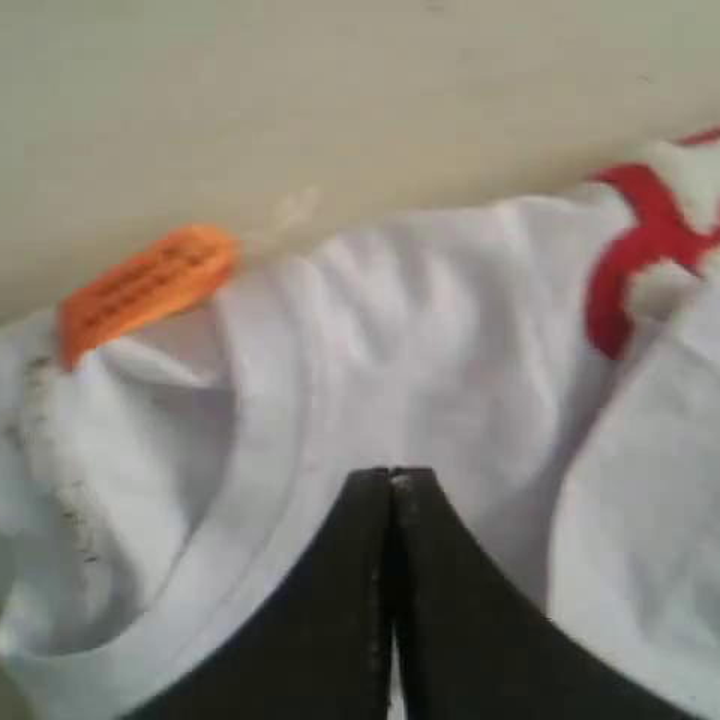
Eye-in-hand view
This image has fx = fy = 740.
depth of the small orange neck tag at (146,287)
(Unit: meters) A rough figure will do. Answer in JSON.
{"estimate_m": 0.18}
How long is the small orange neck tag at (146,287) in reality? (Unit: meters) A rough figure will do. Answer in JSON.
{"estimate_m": 0.05}
